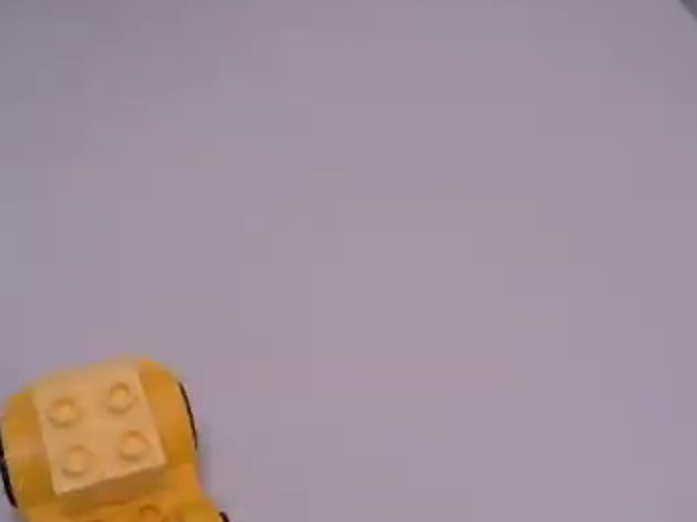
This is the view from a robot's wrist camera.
Estimate, in the real 3D scene, the distance from the spot at pixel 322,272 to the spot at pixel 591,191. Roughly 150 mm.
What distance separates the spot at pixel 416,117 from the spot at pixel 131,392? Roughly 220 mm.
Please report the distance between the lens and the spot at pixel 591,191. Roughly 392 mm.
What's the range from the camera to the spot at pixel 477,310? Roughly 333 mm.
From the camera's point of view, is the spot at pixel 262,105 or the spot at pixel 380,340 farther away? The spot at pixel 262,105.
From where this photo was taken, how far away is the spot at pixel 322,272? Roughly 329 mm.
